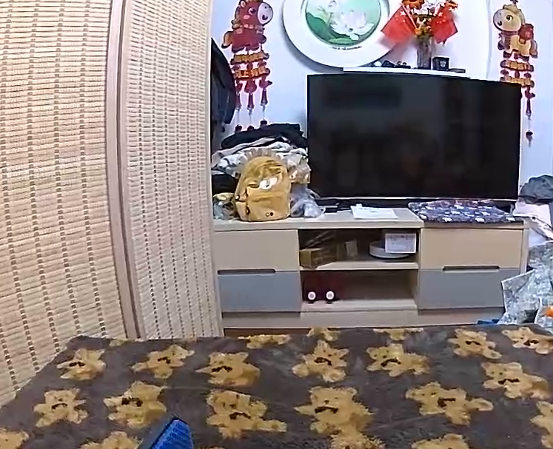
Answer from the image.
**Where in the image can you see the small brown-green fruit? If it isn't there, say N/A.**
N/A

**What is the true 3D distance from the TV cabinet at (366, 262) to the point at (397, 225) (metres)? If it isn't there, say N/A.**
The estimated distance from the point at (397, 225) to the TV cabinet at (366, 262) is 0.22 m.

